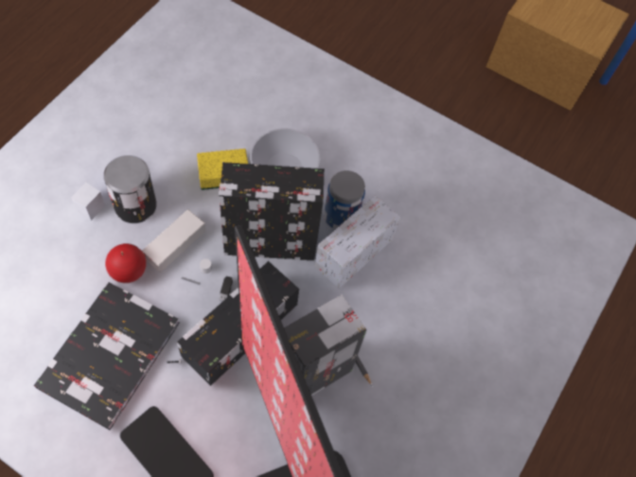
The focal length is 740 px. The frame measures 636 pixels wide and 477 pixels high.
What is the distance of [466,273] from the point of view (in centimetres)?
127.6

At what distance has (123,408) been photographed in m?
1.123

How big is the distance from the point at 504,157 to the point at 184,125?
0.607m

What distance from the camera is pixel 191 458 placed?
108.9 centimetres

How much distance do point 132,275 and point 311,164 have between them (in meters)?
0.379

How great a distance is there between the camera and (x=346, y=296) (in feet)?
4.067

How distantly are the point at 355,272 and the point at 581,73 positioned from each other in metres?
1.456

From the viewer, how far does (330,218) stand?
4.161 ft

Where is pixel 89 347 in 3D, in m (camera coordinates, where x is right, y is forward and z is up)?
(-0.359, 1.148, -0.172)

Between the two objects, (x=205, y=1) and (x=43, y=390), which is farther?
(x=205, y=1)

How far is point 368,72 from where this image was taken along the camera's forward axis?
2.506 metres

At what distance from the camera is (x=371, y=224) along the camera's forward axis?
1213 millimetres

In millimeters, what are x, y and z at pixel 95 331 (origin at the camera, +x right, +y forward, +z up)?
(-354, 1160, -148)

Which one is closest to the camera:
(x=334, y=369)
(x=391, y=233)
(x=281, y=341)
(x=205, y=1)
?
(x=281, y=341)

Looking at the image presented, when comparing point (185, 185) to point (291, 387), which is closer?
point (291, 387)

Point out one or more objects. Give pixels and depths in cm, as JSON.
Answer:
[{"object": "box", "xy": [222, 328], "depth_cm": 112.5}, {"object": "bowl", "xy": [285, 150], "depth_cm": 135.9}, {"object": "jar", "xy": [344, 197], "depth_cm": 120.4}, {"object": "block", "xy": [174, 240], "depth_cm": 123.3}]

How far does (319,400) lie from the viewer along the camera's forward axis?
1.153 metres

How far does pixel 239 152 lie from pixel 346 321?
1.438 feet
